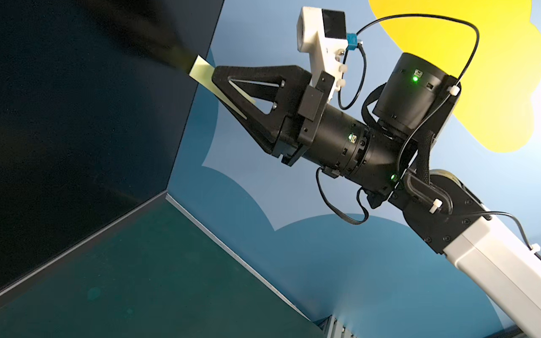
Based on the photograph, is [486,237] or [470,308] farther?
[470,308]

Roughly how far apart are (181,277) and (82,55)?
42.8 cm

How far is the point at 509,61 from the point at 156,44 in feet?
1.602

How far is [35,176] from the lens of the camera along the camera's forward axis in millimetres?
191

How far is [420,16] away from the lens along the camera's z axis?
0.438 metres

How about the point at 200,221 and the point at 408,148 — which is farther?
the point at 200,221

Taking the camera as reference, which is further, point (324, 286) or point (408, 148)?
point (324, 286)

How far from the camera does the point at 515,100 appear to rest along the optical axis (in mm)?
419

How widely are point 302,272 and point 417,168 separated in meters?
0.476

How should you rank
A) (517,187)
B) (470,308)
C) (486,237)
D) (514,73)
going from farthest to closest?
(470,308) → (517,187) → (514,73) → (486,237)

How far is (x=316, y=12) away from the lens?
0.291m

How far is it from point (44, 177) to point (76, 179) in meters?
0.025

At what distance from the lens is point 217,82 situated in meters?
0.273

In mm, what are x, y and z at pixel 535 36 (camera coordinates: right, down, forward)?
(391, -184, 390)

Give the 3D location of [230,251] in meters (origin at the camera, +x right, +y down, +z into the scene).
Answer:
(-0.087, 0.179, 0.647)

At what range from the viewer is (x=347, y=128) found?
266mm

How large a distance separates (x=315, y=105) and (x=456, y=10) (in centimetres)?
33.8

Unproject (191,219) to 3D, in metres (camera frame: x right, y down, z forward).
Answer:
(-0.164, 0.108, 0.640)

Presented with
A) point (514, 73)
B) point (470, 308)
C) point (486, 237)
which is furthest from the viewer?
point (470, 308)

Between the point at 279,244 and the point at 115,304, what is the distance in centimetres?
33.7

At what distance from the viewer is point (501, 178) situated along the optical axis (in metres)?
0.452

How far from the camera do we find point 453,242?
0.782 ft

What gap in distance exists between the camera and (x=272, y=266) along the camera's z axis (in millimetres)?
689
